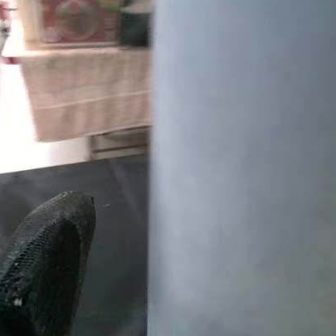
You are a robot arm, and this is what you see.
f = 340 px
Seen from the camera, the point at (45, 208) lies at a depth of 0.08 m.
The depth of the point at (56, 86) is 0.81 m.
Weighing the point at (28, 60) against the point at (2, 201) for camera distance, the nearer is the point at (2, 201).
For the point at (60, 303) versus the point at (51, 111), closer to the camera is the point at (60, 303).
The camera's distance to the point at (68, 125) comes out to 0.87 m.
In the real scene, the point at (68, 125) and the point at (45, 208) are separated by 0.83 m, point to point.
